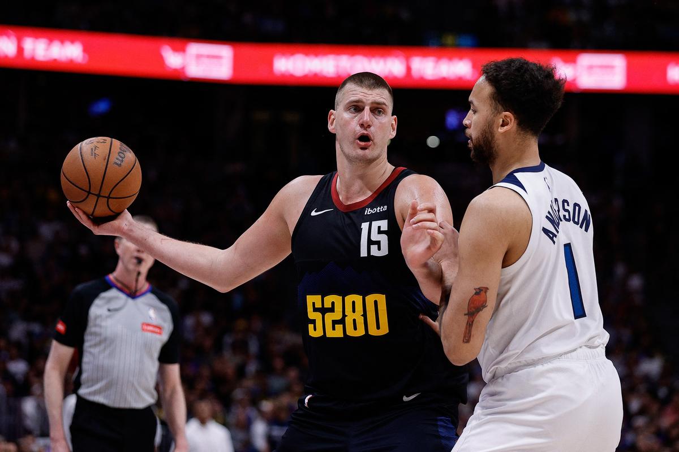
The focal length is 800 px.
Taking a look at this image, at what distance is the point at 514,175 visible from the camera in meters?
3.00

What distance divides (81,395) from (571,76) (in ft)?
46.8

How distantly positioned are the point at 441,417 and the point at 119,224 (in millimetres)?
1884

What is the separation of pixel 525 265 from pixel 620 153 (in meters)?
20.6

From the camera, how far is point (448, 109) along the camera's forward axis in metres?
22.9

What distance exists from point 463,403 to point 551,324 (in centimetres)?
107

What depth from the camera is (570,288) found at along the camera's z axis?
9.67ft

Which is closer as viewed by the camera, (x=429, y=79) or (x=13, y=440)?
(x=13, y=440)

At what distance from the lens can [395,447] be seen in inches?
135

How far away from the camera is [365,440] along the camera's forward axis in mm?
3514

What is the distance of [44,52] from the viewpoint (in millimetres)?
16453

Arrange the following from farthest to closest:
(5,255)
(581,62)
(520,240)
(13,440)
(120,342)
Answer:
(581,62) > (5,255) > (13,440) > (120,342) > (520,240)

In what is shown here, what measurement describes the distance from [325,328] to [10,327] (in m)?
10.7

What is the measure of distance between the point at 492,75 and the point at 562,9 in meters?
18.6

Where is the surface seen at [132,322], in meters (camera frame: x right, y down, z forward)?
(-1.47, 0.69, 5.64)

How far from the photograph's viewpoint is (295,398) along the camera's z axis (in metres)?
11.6

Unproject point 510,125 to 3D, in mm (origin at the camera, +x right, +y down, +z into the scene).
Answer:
(665, -390, 3096)

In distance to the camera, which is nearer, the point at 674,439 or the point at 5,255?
the point at 674,439

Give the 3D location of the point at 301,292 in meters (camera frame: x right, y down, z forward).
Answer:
(-0.19, 0.33, 3.88)

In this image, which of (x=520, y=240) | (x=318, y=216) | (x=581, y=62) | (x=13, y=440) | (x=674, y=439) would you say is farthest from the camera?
(x=581, y=62)

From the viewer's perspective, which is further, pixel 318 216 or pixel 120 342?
pixel 120 342

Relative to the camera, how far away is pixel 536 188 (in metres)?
2.95

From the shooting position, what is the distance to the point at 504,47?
60.7ft
